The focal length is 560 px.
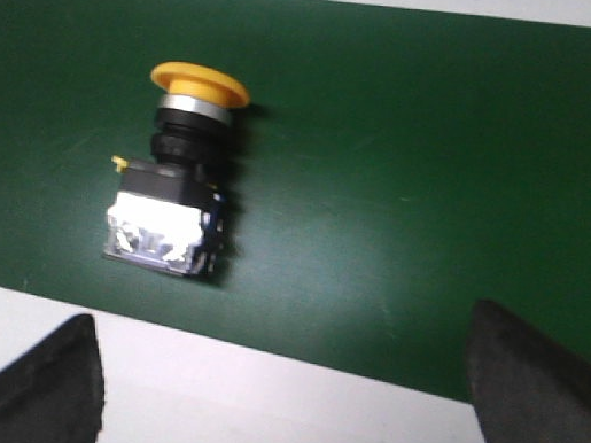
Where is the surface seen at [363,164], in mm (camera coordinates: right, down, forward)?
(27, -23, 227)

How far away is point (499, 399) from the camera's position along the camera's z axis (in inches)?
4.10

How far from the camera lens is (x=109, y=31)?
25.5 centimetres

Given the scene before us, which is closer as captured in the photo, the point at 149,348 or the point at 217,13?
the point at 217,13

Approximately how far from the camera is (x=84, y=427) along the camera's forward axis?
105mm

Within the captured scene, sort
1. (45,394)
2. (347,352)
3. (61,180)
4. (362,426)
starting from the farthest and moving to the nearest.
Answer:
(362,426) → (61,180) → (347,352) → (45,394)

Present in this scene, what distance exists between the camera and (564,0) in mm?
300

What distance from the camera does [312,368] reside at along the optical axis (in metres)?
0.282

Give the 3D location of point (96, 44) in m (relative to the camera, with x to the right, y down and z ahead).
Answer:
(-0.091, -0.081, 0.254)

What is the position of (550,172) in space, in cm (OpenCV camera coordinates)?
(9.6, -1.9, 21.7)

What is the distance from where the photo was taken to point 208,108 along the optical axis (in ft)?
0.696

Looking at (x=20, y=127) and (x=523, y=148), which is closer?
(x=523, y=148)

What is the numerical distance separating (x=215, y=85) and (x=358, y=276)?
0.091 m

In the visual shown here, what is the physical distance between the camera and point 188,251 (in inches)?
8.25

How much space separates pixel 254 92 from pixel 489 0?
0.501 ft

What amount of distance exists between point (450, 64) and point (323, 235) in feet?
0.286

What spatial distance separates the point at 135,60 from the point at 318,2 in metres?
0.085

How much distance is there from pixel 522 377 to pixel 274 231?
140mm

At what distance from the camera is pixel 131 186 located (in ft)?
0.688

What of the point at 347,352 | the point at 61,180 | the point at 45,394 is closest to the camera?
the point at 45,394

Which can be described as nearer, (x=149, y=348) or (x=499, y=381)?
(x=499, y=381)

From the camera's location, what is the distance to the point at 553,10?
299 mm

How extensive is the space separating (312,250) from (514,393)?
0.129 m
